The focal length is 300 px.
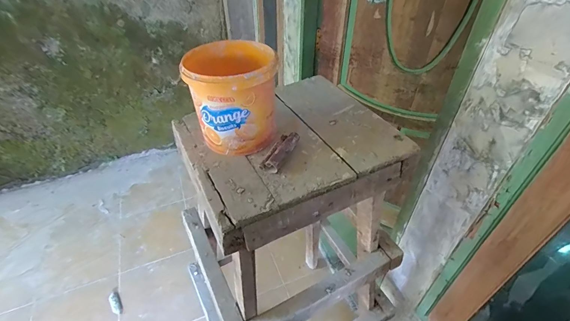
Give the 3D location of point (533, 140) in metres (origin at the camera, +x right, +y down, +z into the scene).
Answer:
(0.422, -0.033, 0.505)

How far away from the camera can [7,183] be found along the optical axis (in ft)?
5.638

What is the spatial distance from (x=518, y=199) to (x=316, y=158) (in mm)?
383

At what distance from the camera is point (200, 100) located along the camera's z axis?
49.3 centimetres

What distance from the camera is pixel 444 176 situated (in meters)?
0.710

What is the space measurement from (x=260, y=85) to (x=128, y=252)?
5.004ft

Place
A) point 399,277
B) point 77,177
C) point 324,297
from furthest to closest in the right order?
point 77,177 > point 399,277 > point 324,297

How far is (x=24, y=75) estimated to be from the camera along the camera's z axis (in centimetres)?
130.7

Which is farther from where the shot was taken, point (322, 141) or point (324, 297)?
point (324, 297)

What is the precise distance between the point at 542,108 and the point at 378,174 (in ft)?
0.902

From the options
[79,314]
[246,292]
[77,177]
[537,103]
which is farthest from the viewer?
[77,177]

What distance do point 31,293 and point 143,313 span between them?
0.525 meters

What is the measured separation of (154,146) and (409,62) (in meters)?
1.750

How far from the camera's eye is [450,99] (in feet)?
2.103

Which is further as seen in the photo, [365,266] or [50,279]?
[50,279]

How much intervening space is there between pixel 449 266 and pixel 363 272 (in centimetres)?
23.8

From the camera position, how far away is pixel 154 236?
5.575ft

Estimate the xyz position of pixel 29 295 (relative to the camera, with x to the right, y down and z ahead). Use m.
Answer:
(-1.180, 0.622, 1.372)

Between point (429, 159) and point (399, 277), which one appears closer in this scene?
point (429, 159)

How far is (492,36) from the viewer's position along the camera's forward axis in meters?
0.527

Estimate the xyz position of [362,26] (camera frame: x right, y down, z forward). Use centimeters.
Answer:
(30.3, -52.6, 116.7)

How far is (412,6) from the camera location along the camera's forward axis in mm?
1037

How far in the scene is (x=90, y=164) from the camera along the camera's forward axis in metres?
1.942
